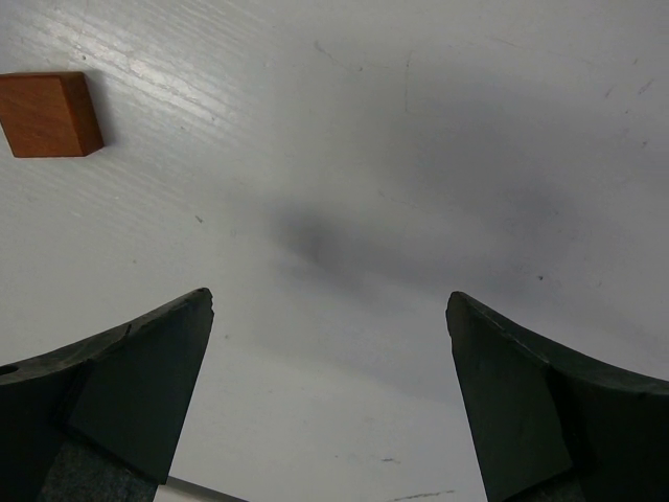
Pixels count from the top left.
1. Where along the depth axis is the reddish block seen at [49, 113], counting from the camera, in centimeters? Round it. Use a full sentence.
From the lens, the reddish block seen at [49, 113] is about 15 centimeters away.
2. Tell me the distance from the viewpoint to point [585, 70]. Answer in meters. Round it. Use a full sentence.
The estimated depth of point [585, 70] from the camera is 0.15 meters.
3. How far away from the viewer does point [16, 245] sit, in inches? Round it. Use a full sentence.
Point [16, 245] has a depth from the camera of 8 inches.
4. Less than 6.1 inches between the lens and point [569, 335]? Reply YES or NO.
NO
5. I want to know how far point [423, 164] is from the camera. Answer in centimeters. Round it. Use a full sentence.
Along the camera's viewing axis, point [423, 164] is 17 centimeters out.
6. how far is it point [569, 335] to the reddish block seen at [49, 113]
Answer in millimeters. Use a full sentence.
Point [569, 335] and the reddish block seen at [49, 113] are 256 millimeters apart.
